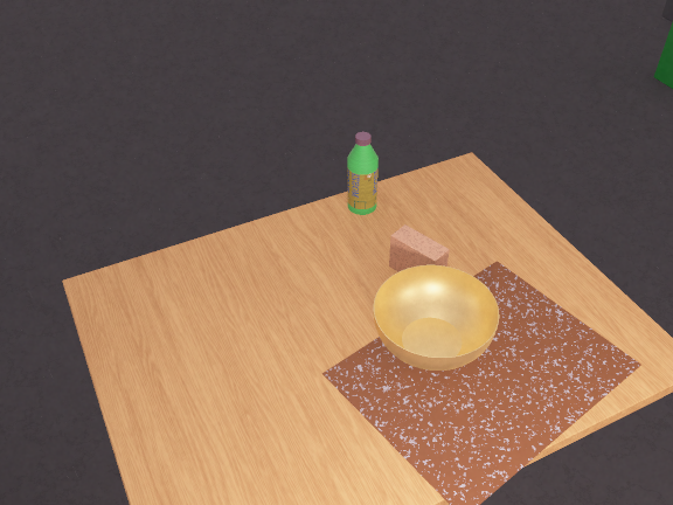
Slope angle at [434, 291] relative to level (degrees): 53
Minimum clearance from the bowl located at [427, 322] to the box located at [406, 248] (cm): 1.7
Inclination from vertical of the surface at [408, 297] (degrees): 40
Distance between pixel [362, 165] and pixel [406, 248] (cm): 20.3
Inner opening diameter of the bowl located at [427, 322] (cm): 20.3
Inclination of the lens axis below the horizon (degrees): 43
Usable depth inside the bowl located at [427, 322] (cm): 8.0
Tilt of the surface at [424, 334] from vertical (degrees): 90
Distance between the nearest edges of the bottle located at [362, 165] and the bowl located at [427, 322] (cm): 25.6
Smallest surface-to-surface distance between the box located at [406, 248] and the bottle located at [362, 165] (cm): 14.1
